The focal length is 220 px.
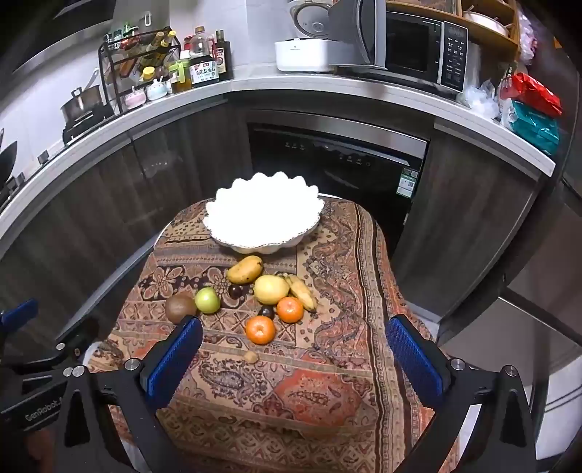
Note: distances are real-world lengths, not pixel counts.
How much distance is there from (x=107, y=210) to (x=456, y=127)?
2.941ft

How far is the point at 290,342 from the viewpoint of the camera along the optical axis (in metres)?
0.358

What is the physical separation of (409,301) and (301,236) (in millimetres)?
651

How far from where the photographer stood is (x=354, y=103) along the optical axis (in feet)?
1.533

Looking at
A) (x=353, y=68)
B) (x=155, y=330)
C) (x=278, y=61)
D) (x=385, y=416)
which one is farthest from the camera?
(x=278, y=61)

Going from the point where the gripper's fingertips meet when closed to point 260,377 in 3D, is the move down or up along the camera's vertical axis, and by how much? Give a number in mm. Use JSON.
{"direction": "down", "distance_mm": 166}

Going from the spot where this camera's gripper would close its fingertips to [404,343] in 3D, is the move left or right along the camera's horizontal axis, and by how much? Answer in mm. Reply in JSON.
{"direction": "right", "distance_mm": 50}

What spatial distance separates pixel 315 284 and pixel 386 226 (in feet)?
1.229

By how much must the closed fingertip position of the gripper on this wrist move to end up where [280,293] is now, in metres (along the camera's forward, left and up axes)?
(0.260, 0.024, -0.040)

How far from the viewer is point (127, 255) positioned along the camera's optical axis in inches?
21.97

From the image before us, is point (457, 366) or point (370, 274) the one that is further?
point (370, 274)

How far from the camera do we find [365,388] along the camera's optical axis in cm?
29.0

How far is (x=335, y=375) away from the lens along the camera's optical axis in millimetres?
302

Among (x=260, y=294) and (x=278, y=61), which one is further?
(x=278, y=61)

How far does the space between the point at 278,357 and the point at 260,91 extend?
0.723 metres

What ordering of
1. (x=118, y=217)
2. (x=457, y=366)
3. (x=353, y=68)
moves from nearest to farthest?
(x=457, y=366), (x=118, y=217), (x=353, y=68)

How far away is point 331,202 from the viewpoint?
621 mm

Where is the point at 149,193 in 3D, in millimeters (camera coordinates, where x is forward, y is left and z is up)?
(551, 427, 168)

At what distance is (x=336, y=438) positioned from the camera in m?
0.242

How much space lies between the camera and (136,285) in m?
0.437

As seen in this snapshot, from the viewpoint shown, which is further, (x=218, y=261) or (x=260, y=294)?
(x=218, y=261)

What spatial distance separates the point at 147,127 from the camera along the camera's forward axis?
0.445m

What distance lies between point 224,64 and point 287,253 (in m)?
0.813

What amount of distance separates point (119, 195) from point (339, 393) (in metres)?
0.682

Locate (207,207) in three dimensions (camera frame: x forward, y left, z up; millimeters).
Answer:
(522, 213, 106)

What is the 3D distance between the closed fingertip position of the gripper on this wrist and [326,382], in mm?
247

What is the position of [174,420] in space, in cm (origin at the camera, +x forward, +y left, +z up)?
(24.9, 19.6, -27.9)
